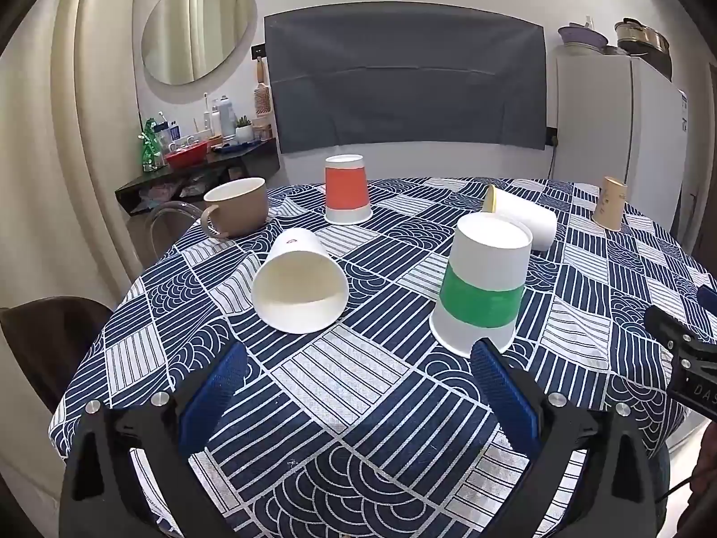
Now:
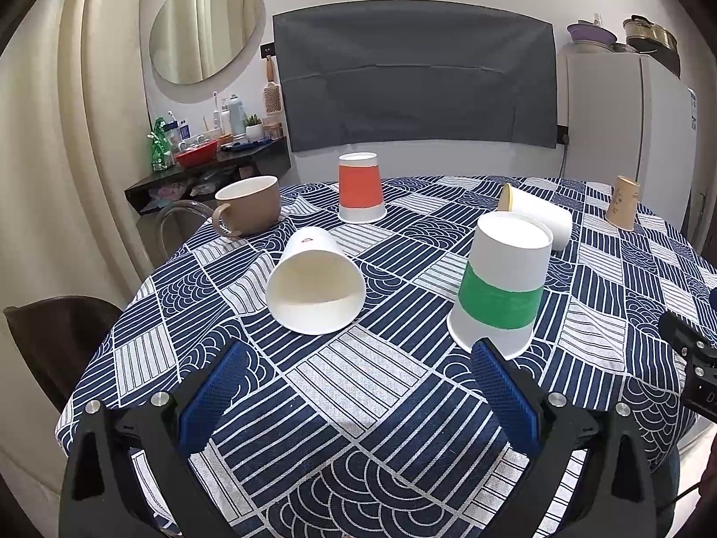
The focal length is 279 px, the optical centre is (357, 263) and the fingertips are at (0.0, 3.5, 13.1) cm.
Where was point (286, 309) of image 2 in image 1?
[271, 309]
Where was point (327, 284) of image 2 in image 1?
[311, 284]
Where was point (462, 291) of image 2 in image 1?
[443, 291]
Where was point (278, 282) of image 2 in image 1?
[263, 282]
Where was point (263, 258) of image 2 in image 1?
[250, 259]
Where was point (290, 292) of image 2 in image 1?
[275, 292]
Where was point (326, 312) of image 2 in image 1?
[311, 311]
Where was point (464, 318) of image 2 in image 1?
[446, 318]
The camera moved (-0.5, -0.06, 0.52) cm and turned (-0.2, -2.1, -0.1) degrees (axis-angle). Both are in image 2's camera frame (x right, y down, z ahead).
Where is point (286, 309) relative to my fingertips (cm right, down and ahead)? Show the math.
Same point in image 1: (271, 309)
Lens distortion: small
Without the rotation = (271, 309) rotated by (0.2, 2.1, 0.1) degrees = (282, 307)
Disparity in x = 282 - 286 = -4 px, too small to triangulate
Depth by eye: about 21.1 cm
Right of the camera: about -5.6 cm
Down from the camera: about 3.6 cm
Offset = (right, down, depth) - fingertips = (-5.6, 3.6, 21.1) - (0.0, 3.5, 13.1) = (-5.6, 0.1, 8.0) cm
Between the fingers? no
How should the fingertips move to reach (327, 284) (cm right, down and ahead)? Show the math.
Same point in image 1: (311, 284)
Lens distortion: small
Without the rotation = (311, 284) rotated by (0.2, 2.1, 0.1) degrees = (321, 283)
Disparity in x = 321 - 327 = -6 px, too small to triangulate
Depth by eye: about 22.1 cm
Right of the camera = (x - centre x) * depth / focal length = (327 - 357) * 22.1 / 279 = -2.4 cm
Down from the camera = (y - centre y) * depth / focal length = (284 - 263) * 22.1 / 279 = 1.7 cm
Offset = (right, down, depth) - fingertips = (-2.4, 1.7, 22.1) - (0.0, 3.5, 13.1) = (-2.4, -1.8, 9.0) cm
Between the fingers? no
